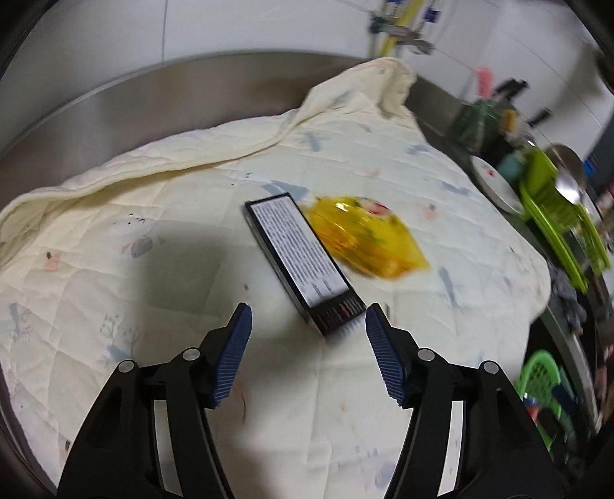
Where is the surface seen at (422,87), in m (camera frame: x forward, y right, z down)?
(0.495, 0.320, -0.451)

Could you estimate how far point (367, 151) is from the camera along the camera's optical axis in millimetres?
326

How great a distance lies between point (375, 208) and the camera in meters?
0.19

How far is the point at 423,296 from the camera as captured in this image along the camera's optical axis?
0.21 m

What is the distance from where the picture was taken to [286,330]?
6.38 inches

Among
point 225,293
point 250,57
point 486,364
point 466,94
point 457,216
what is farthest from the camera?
point 466,94

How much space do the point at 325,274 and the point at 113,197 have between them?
224mm

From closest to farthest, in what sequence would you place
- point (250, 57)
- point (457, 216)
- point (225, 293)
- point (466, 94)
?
point (225, 293)
point (250, 57)
point (457, 216)
point (466, 94)

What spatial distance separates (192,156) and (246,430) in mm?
240

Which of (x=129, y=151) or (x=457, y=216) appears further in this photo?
(x=457, y=216)

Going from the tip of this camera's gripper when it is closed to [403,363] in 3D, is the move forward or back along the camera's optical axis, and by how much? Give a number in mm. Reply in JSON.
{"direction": "back", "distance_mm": 59}

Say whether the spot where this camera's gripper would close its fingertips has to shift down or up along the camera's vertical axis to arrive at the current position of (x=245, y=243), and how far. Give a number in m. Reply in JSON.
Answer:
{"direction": "up", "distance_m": 0.039}

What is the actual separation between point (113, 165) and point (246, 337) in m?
0.20

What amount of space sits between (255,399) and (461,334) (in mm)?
200

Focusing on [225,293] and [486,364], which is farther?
[225,293]

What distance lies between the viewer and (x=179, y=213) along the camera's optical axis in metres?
0.19

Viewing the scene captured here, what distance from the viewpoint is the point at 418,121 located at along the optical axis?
0.55m

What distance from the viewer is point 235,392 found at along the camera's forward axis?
0.13 m

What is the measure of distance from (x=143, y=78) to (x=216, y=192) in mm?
150

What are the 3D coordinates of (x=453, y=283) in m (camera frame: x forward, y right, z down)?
(0.225, 0.160, 0.039)

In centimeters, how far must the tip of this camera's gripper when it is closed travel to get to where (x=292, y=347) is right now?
4.5

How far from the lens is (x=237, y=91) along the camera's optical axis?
0.786ft

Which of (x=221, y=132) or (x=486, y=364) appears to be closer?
(x=486, y=364)

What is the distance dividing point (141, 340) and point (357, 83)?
463 millimetres

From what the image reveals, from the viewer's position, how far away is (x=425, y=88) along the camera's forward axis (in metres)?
0.49

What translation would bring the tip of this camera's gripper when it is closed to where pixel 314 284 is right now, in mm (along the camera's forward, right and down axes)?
(34, 4, -9)

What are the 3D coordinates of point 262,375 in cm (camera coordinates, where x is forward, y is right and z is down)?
(14.0, -3.1, 8.5)
